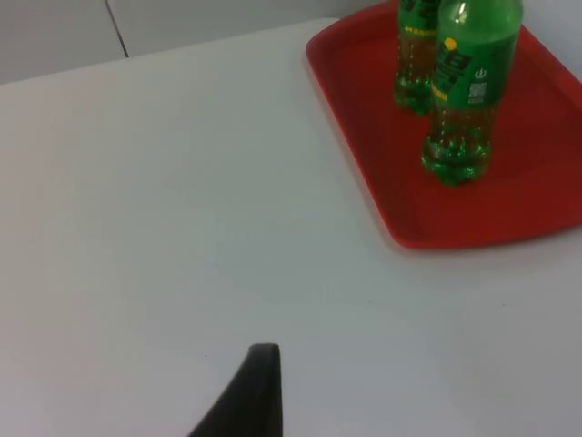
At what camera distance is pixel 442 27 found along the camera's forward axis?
0.43m

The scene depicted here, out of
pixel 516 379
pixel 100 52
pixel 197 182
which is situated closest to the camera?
pixel 516 379

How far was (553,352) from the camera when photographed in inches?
16.54

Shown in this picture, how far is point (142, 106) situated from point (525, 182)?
0.43 meters

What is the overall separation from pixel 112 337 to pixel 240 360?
112mm

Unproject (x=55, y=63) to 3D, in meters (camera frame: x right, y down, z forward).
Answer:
(-0.300, -0.207, 0.706)

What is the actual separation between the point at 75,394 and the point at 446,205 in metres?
0.35

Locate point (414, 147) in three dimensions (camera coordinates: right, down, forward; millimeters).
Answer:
(122, -82, 571)

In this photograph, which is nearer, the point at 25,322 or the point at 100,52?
the point at 25,322

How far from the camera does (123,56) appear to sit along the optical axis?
72.0cm

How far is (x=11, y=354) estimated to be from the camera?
46.4cm

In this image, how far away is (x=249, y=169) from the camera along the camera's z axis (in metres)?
0.58

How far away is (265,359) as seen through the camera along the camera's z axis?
0.349ft

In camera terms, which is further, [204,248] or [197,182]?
[197,182]

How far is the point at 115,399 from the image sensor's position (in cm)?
43.1

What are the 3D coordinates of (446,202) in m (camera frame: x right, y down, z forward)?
(0.141, -0.024, 0.521)

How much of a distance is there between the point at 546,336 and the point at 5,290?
458mm

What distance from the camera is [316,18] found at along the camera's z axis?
742 millimetres

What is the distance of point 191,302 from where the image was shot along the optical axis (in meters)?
0.48

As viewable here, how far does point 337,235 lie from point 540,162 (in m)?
0.21

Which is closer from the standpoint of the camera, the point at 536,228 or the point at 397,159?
the point at 536,228

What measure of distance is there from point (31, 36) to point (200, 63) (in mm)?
200

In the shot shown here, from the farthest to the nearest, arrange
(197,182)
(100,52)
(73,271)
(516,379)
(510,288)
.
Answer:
(100,52), (197,182), (73,271), (510,288), (516,379)
